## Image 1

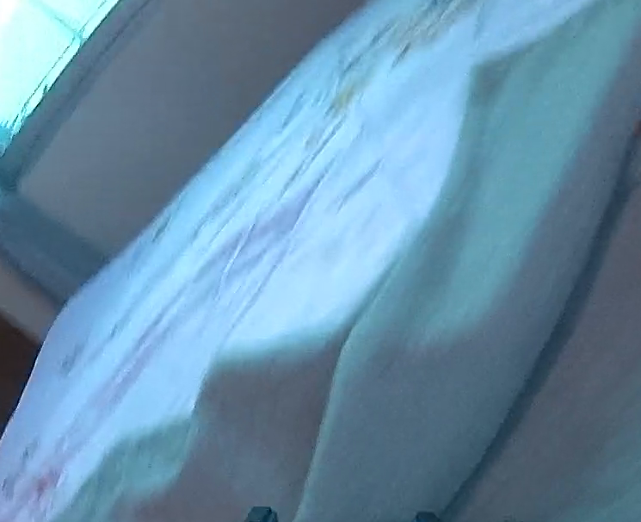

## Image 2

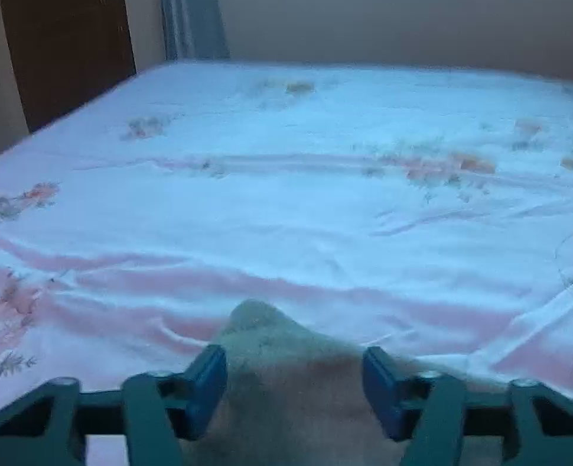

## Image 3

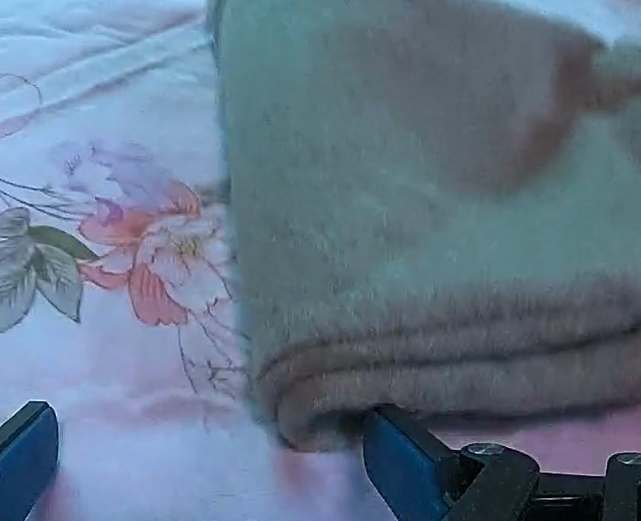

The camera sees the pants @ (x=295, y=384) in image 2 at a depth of 154 mm.
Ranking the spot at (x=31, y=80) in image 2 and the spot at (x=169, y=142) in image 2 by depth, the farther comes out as the spot at (x=31, y=80) in image 2.
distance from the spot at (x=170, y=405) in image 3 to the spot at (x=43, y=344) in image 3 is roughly 37 mm
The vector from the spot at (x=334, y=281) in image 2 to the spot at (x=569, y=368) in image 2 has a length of 154 mm.
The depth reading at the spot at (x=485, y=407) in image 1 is 177 mm.
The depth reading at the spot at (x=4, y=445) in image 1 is 1007 mm.
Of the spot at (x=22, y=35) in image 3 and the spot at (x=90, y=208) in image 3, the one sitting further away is the spot at (x=22, y=35) in image 3.
